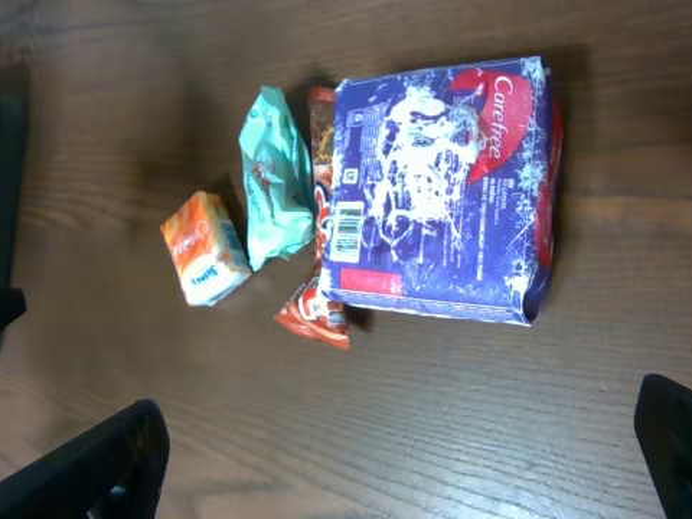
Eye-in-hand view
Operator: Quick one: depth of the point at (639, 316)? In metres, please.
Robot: 0.223 m
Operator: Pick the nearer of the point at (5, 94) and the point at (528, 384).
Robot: the point at (528, 384)
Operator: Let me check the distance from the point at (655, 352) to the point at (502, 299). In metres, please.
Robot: 0.087 m
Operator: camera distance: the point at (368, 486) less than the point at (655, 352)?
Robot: no
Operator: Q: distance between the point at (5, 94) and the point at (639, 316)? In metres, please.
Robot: 0.663 m
